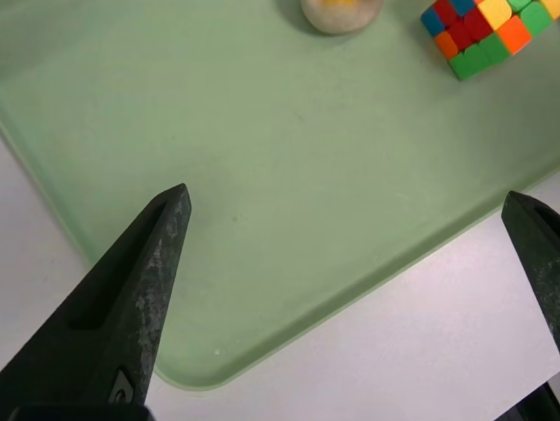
### whats closer to the camera the surface at x=123, y=307 or the surface at x=314, y=200
Reply in plain English.
When the surface at x=123, y=307 and the surface at x=314, y=200 are compared by distance to the camera, the closer is the surface at x=123, y=307.

### Locate a cube with one point.
x=492, y=23

### Where in the image do you see the tray, and how far from the camera (in centimetres)?
x=91, y=74, 26.9 centimeters

